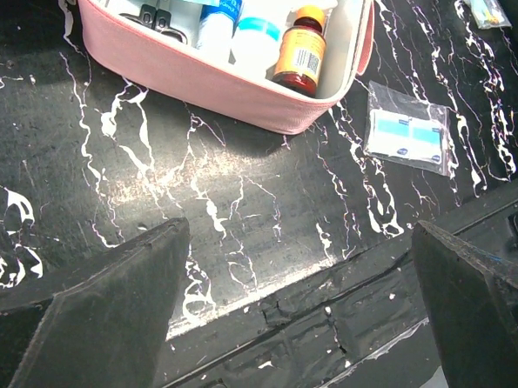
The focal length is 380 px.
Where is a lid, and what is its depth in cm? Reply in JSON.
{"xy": [310, 11], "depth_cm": 37.8}
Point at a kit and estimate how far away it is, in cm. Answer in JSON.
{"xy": [131, 33], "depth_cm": 26.2}
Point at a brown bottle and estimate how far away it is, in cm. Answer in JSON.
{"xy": [302, 46], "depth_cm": 35.2}
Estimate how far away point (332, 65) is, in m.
0.36
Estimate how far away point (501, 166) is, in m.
0.52
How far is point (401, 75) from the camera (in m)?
0.47
